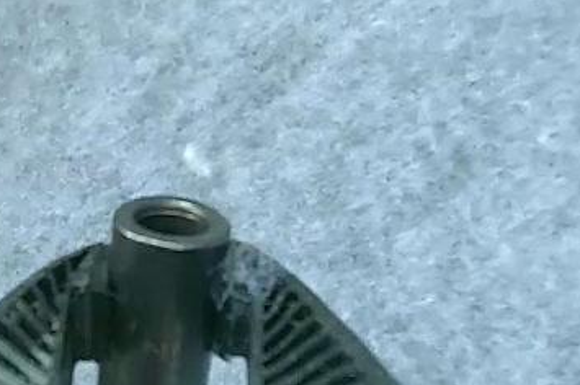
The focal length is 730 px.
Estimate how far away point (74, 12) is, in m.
0.195
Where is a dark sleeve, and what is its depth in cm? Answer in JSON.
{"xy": [159, 312], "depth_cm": 11.1}
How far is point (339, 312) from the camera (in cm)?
16.4
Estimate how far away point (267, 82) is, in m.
0.176
